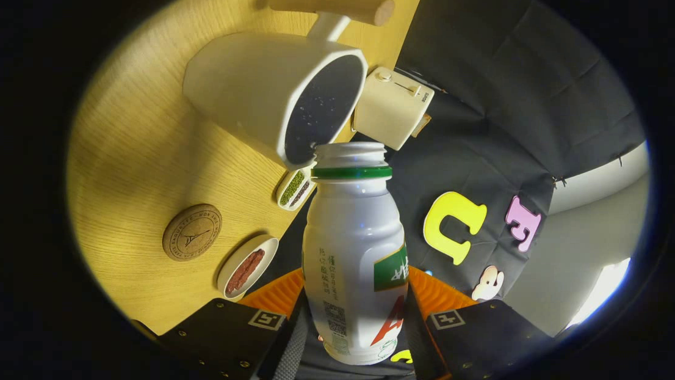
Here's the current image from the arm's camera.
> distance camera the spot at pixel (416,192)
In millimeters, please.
About 689 millimeters.
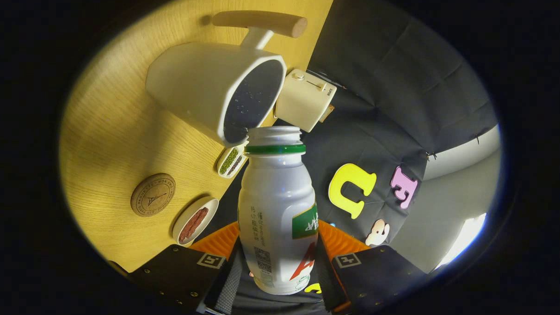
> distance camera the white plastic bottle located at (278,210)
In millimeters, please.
About 80 millimeters.
